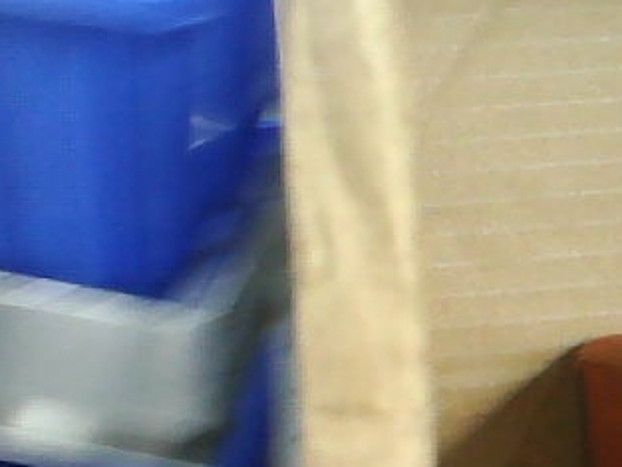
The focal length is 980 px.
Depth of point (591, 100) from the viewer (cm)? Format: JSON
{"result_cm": 26.5}
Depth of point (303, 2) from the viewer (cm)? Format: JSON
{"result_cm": 7.8}
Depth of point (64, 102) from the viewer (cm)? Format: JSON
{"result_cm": 40.2}
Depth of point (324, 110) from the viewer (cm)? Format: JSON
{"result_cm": 7.9}
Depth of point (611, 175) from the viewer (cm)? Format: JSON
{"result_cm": 26.4}
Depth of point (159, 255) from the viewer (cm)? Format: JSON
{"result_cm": 44.4}
